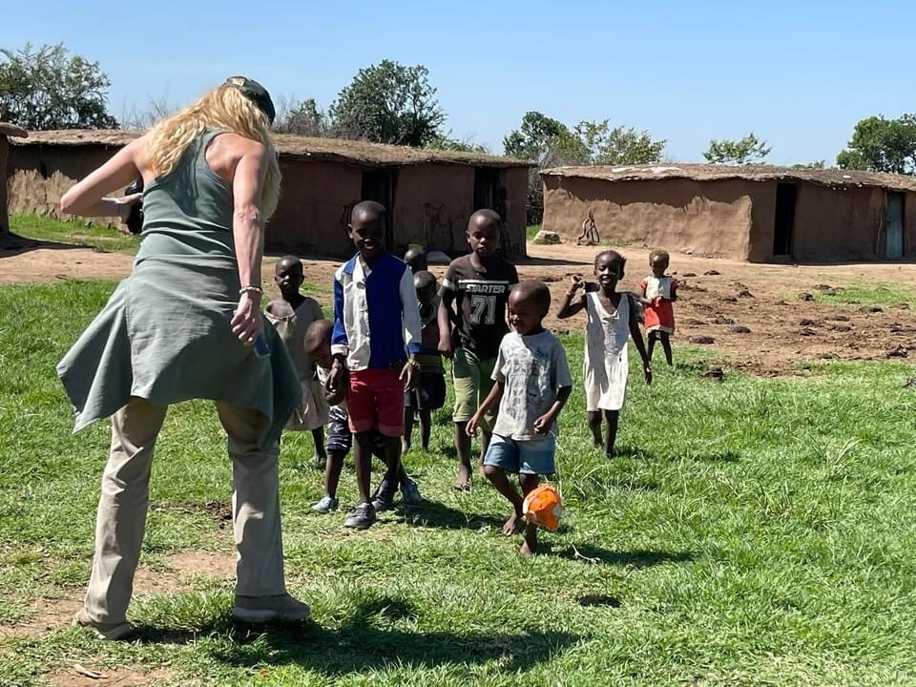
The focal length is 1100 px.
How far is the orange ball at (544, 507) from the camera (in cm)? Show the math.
Opposite edges: (545, 483), (545, 530)
True size ≈ 19.6 cm
Size in pixels = 530 - 483 = 47 px
Depth = focal length · true size / size in pixels = 1100 · 19.6 / 47 = 458.7 cm
